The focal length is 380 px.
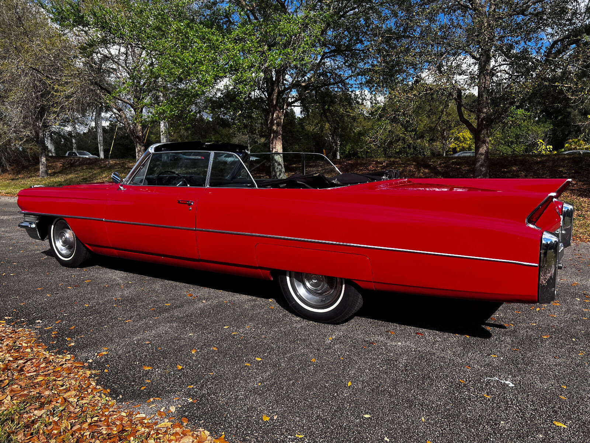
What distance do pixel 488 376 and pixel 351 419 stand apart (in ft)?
3.48

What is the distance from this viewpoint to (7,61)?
672 inches

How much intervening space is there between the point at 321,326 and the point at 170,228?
5.97ft

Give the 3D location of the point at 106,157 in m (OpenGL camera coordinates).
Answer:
(-21.34, 7.22, -42.94)

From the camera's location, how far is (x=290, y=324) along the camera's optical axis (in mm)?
3389

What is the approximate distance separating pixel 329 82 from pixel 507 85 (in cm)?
717

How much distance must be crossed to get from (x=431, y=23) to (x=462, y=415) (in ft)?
37.6

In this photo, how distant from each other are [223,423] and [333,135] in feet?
61.4

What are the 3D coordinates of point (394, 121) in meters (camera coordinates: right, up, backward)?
(2.97, 2.98, -11.34)

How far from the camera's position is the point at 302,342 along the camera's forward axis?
10.0ft

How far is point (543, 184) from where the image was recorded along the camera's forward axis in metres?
3.34

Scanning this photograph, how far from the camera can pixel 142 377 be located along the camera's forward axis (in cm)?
259

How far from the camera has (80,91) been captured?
1612 cm

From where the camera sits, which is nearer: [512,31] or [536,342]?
[536,342]

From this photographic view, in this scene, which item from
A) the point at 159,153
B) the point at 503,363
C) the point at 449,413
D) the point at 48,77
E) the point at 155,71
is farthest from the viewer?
the point at 48,77

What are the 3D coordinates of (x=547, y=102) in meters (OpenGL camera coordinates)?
(6.93, 3.25, -10.43)

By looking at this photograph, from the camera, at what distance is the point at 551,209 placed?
3.23 meters

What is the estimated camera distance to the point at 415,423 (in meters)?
2.12

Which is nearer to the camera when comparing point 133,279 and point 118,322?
point 118,322

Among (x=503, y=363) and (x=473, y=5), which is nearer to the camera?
(x=503, y=363)

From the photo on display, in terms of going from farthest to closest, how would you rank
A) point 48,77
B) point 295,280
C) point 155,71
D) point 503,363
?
1. point 48,77
2. point 155,71
3. point 295,280
4. point 503,363

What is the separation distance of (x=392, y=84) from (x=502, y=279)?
36.1 ft

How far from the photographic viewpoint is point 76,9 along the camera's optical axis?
51.1 feet
